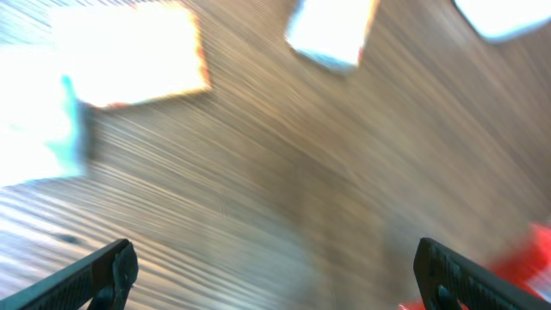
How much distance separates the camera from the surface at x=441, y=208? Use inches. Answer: 12.8 in.
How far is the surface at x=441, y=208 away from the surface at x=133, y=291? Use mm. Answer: 324 mm.
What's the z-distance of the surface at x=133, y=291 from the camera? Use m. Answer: 0.203 m.
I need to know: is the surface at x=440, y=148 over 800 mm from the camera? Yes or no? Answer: No.
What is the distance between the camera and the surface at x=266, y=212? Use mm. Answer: 239 mm.
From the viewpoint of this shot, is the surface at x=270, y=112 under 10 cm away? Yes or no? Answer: No.
